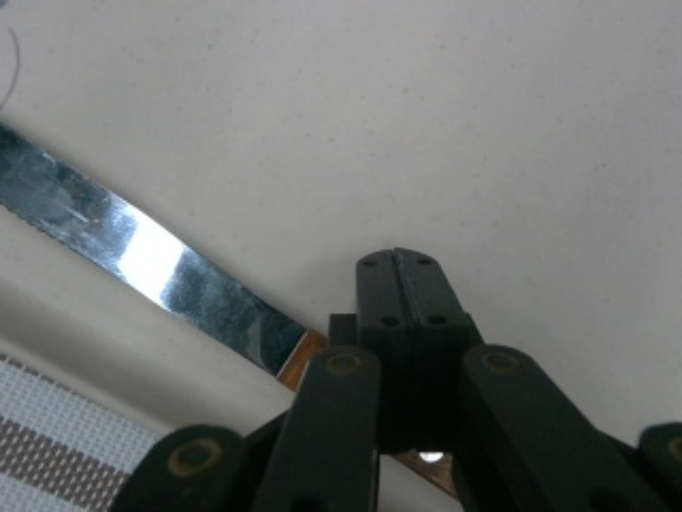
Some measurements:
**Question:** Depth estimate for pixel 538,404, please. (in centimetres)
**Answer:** Around 6.0 centimetres.

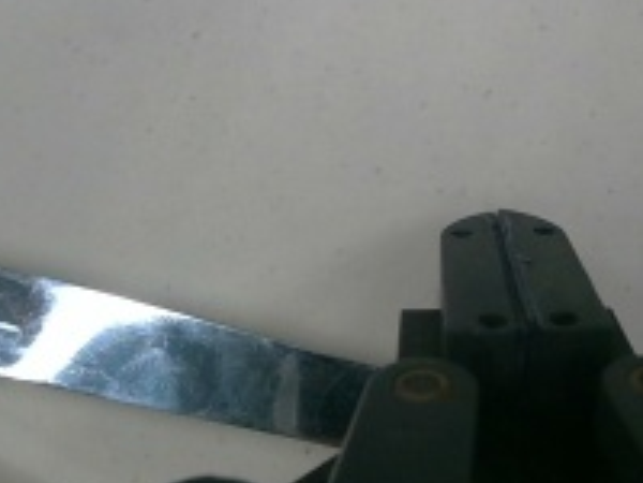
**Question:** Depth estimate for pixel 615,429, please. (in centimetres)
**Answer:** Around 6.3 centimetres.

